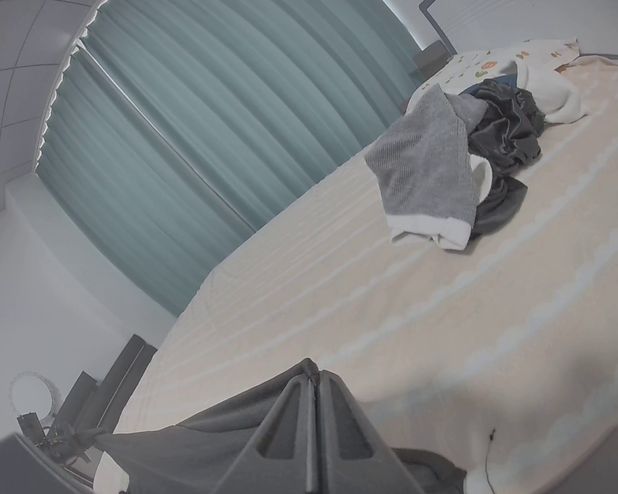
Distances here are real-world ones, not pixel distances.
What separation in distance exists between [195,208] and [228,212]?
0.902 ft

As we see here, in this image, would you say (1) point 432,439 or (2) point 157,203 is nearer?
(1) point 432,439

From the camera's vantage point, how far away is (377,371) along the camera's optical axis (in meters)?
0.176

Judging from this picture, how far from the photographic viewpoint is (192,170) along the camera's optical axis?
1.421m

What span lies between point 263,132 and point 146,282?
1.932 meters

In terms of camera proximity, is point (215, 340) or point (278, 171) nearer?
point (215, 340)

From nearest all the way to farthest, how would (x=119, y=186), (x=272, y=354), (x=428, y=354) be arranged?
(x=428, y=354) → (x=272, y=354) → (x=119, y=186)

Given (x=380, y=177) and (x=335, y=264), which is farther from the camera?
(x=335, y=264)

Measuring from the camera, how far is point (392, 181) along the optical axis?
11.95 inches

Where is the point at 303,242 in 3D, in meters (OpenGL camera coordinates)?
(-0.015, 0.012, -0.571)

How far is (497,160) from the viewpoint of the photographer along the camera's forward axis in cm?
21.2

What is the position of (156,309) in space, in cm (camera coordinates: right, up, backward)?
(-172.3, -68.4, -206.7)

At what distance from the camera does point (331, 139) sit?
1.336 m

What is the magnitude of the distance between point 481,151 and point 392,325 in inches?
9.55

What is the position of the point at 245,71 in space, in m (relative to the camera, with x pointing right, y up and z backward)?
(-0.398, 1.116, -1.127)

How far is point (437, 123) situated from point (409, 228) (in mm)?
143

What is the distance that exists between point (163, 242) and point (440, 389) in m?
2.114

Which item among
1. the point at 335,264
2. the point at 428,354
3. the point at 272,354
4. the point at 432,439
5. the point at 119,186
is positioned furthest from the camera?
the point at 119,186

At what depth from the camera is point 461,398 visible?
0.365 ft

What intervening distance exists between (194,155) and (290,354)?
5.138 ft

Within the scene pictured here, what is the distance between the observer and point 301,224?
72.5cm

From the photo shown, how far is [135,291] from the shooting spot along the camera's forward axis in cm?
196.5

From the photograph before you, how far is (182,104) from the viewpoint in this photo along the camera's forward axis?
3.940 ft
